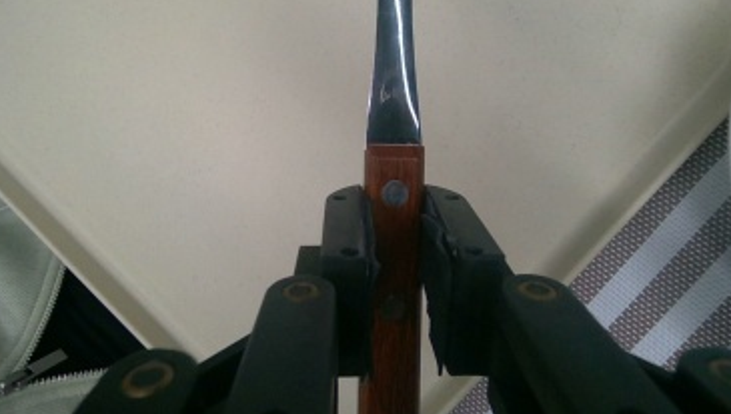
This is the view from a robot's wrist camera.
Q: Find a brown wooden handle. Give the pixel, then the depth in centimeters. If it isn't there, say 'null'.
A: x=393, y=257, 9.6 cm
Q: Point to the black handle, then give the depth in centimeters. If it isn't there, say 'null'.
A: null
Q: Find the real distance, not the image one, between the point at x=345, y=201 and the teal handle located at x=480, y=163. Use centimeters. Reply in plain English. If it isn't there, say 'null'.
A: null
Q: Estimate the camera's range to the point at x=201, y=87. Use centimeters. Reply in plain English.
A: The image puts the point at x=201, y=87 at a depth of 20.2 cm.
